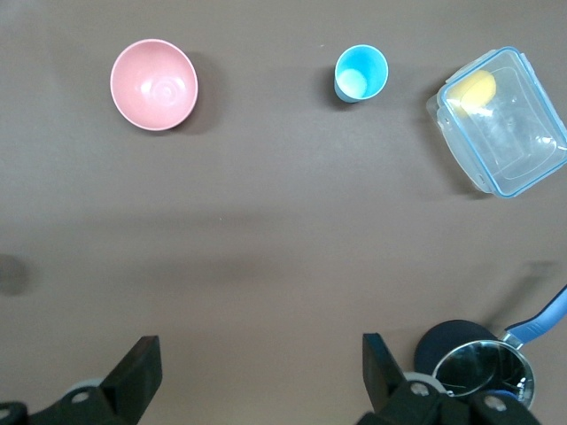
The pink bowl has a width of 5.3 inches.
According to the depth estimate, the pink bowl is 21.9 inches from the camera.
